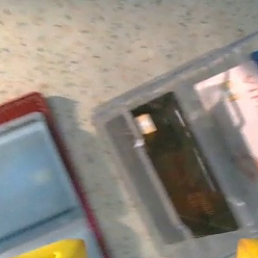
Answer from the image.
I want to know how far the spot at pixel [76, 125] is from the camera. 260 mm
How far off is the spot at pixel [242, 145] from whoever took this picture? 233 mm
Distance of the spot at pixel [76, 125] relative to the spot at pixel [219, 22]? 116 mm
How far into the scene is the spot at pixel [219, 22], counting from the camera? 264 mm
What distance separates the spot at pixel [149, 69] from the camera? 262 mm
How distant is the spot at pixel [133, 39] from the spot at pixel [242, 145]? 96 mm
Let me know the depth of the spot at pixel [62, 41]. 257 mm
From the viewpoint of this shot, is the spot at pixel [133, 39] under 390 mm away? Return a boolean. true
